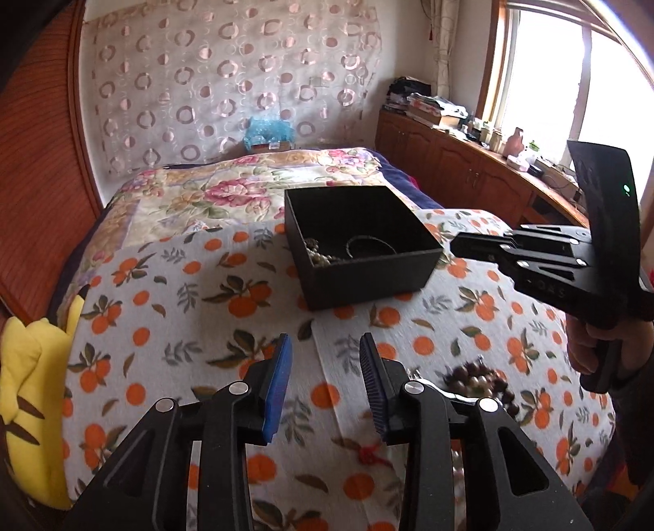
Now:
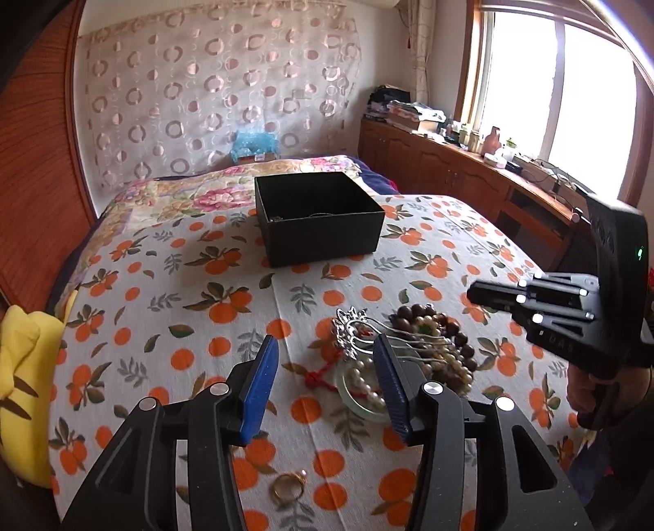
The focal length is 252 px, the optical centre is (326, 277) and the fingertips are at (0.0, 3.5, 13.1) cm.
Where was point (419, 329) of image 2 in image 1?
[472, 392]
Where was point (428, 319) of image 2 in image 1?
[483, 381]
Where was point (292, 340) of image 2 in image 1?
[341, 409]
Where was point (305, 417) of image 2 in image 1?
[358, 494]
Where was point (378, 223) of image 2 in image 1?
[433, 261]
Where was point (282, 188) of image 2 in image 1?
[317, 205]
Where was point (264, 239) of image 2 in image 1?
[298, 271]
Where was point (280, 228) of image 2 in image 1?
[328, 271]
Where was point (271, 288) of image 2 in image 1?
[312, 340]
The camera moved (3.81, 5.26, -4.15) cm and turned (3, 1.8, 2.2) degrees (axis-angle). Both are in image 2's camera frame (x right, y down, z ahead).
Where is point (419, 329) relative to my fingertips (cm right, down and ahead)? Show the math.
Same point in image 1: (472, 392)
Lens distortion: too large to triangulate
Estimated depth: about 20.9 cm
Right of the camera: about 8.2 cm
Down from the camera: about 4.6 cm
From the fingertips = (right, down, depth) - fingertips = (8.2, 4.6, 20.9) - (0.0, 3.5, 13.1) = (8.2, 1.1, 7.8) cm
Between the fingers? no
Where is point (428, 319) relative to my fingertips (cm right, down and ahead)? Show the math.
Same point in image 1: (483, 381)
Lens distortion: too large to triangulate
Estimated depth: about 20.7 cm
Right of the camera: about 9.0 cm
Down from the camera: about 3.7 cm
From the fingertips = (right, down, depth) - fingertips = (9.0, 3.7, 20.7) - (0.0, 3.5, 13.1) = (9.0, 0.2, 7.6) cm
Between the fingers? no
